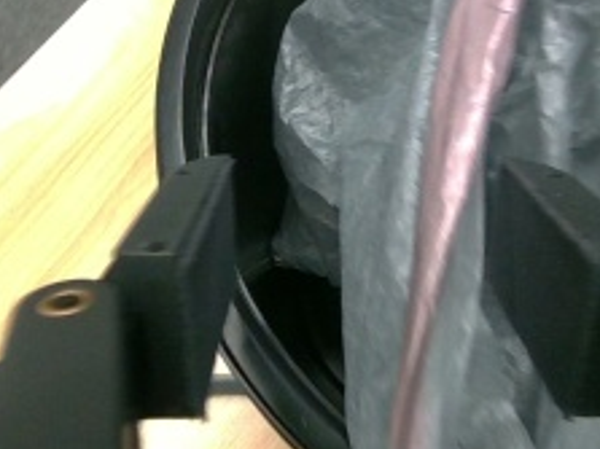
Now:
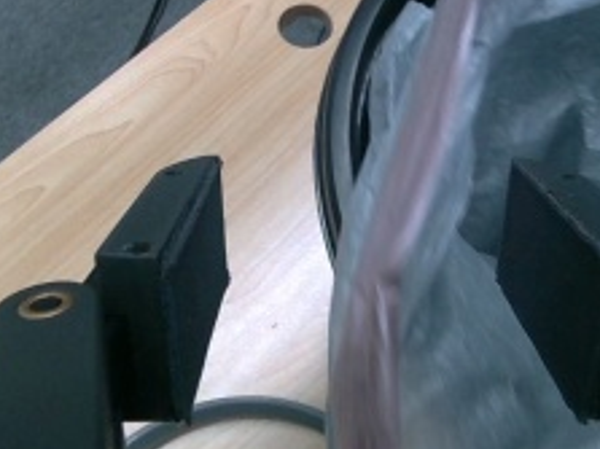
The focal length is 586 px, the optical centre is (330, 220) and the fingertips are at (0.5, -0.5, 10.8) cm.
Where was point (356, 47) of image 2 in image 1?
[188, 24]
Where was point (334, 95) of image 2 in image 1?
[166, 83]
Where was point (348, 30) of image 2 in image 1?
[176, 5]
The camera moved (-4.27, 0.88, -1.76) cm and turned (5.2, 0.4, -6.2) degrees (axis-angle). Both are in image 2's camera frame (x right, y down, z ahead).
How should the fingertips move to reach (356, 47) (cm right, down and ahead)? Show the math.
Same point in image 1: (188, 24)
Lens distortion: small
Without the rotation = (188, 24) rotated by (-5.2, -0.4, 6.2) degrees = (206, 67)
Shift in x = 206 - 356 = -150 px
Pixels from centre = 206 - 330 = -124 px
Depth = (focal length × move right - pixels from centre × move ahead) / shift = (586 × (-4.27) - (-124) × (-1.76)) / (-150) = (-2502.22 - 218.24) / (-150) = -2720.46 / (-150) = 18.1 cm
Right of the camera = (x - centre x) × depth / focal length = (356 - 330) × 18.1 / 586 = 0.8 cm
Down from the camera = (y - centre y) × depth / focal length = (47 - 220) × 18.1 / 586 = -5.3 cm
Offset = (right, down, depth) - fingertips = (0.8, -5.3, 18.1) - (0.5, -0.5, 10.8) = (0.3, -4.8, 7.3) cm
Is that point where the fingertips would close? no
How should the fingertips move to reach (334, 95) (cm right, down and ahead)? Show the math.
Same point in image 1: (166, 83)
Lens distortion: small
Without the rotation = (166, 83) rotated by (-5.2, -0.4, 6.2) degrees = (177, 121)
Shift in x = 177 - 334 = -157 px
Pixels from centre = 177 - 330 = -153 px
Depth = (focal length × move right - pixels from centre × move ahead) / shift = (586 × (-4.27) - (-153) × (-1.76)) / (-157) = (-2502.22 - 269.28) / (-157) = -2771.5 / (-157) = 17.7 cm
Right of the camera = (x - centre x) × depth / focal length = (334 - 330) × 17.7 / 586 = 0.1 cm
Down from the camera = (y - centre y) × depth / focal length = (95 - 220) × 17.7 / 586 = -3.8 cm
Offset = (right, down, depth) - fingertips = (0.1, -3.8, 17.7) - (0.5, -0.5, 10.8) = (-0.4, -3.3, 6.9) cm
Is that point where the fingertips would close? no
